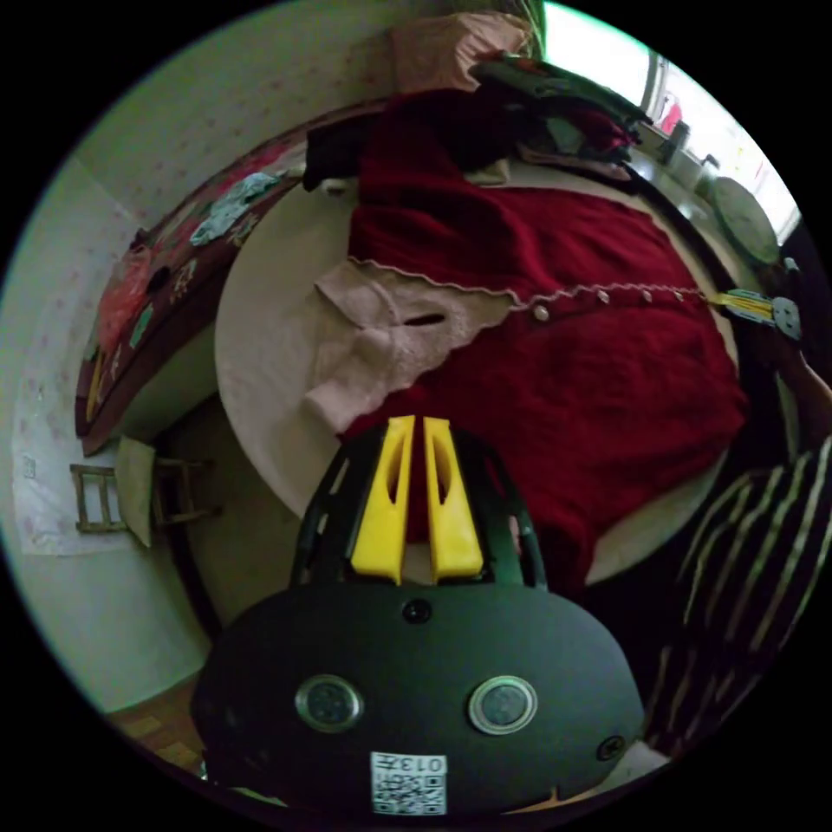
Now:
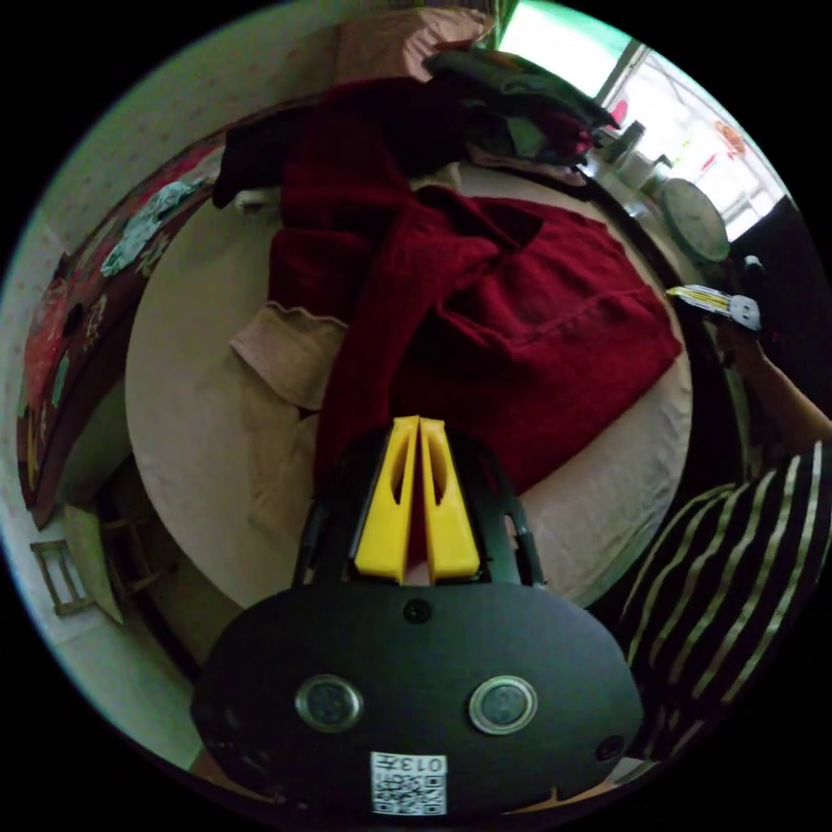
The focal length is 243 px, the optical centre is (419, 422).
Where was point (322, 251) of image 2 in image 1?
[391, 222]
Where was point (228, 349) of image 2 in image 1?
[312, 287]
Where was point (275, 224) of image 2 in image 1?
[353, 204]
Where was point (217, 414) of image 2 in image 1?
[296, 332]
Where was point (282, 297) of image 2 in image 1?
[358, 253]
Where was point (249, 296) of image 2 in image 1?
[332, 255]
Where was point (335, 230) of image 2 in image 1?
[402, 208]
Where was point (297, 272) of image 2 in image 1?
[371, 236]
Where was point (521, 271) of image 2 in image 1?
[556, 245]
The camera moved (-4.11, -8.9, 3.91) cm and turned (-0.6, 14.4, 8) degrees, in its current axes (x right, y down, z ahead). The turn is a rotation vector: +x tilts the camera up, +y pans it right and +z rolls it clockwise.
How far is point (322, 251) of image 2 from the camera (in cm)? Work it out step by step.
Match in image 1: (391, 222)
Lens distortion: too large to triangulate
Depth by eye: about 20.5 cm
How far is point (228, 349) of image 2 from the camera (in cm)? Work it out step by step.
Match in image 1: (312, 287)
Lens distortion: too large to triangulate
Depth by eye: about 21.6 cm
